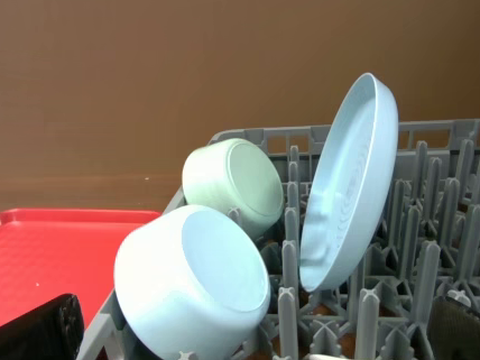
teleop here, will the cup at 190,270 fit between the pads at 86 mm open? no
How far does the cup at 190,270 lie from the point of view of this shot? 225 mm
